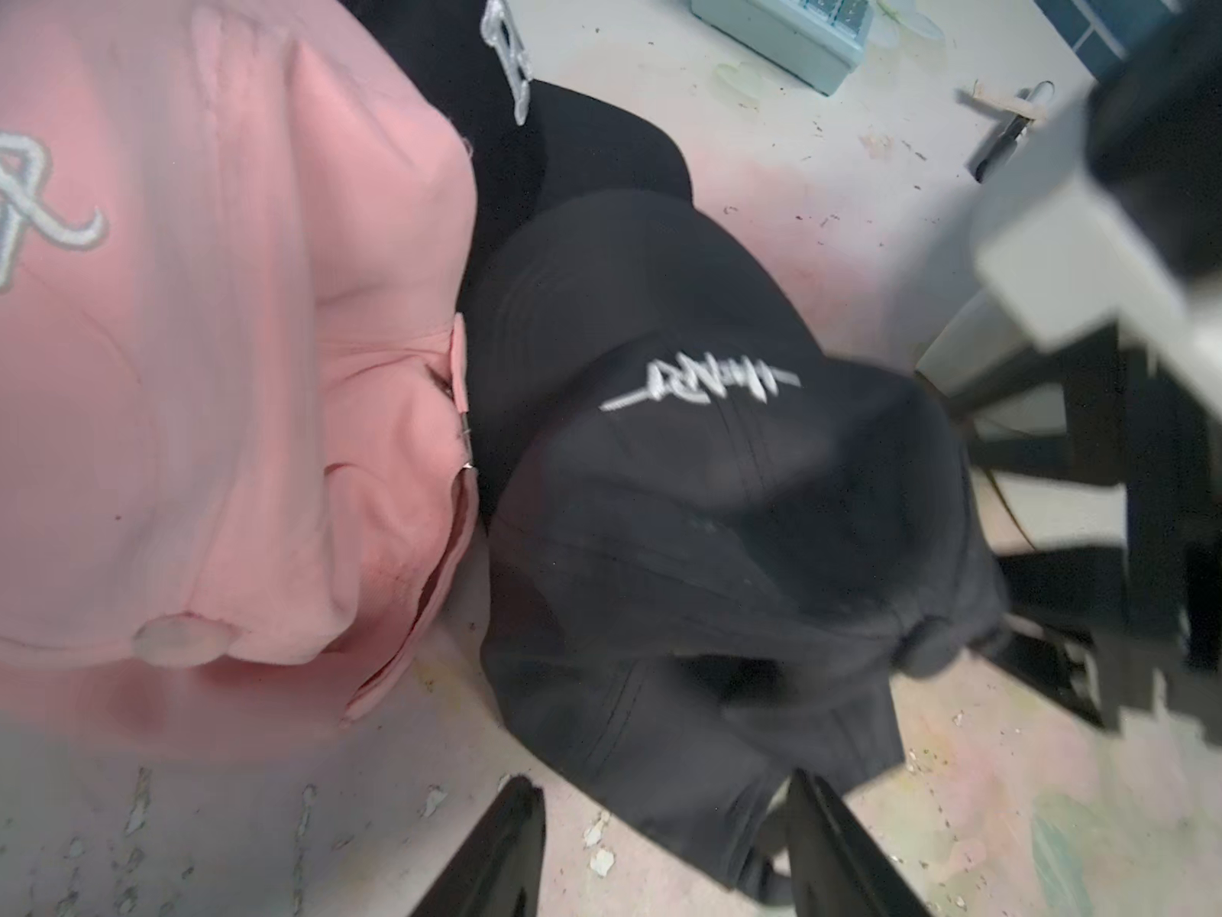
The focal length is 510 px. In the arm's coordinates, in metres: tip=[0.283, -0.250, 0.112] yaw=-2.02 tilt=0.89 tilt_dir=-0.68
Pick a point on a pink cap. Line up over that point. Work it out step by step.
Pink cap: pixel (214, 192)
Spot straight below the gripper: (587, 750)
Error right in the picture ≈ -0.096 m
Error up in the picture ≈ 0.102 m
Picture right, in the arm's axes = (cos(yaw), sin(yaw)) = (cos(-2.02), sin(-2.02)) = (-0.434, -0.901)
Picture up, in the arm's axes = (-sin(yaw), cos(yaw)) = (0.901, -0.434)
Move = error right × picture right + error up × picture up = -0.096 × (-0.434, -0.901) + 0.102 × (0.901, -0.434) = (0.134, 0.042) m
New position = tip + move = (0.283, -0.250) + (0.134, 0.042) = (0.417, -0.208) m
Length of the move = √(0.134² + 0.042²) = 0.140 m
Already lined up (within 0.02 m)? 0.140 ≥ 0.02, so no
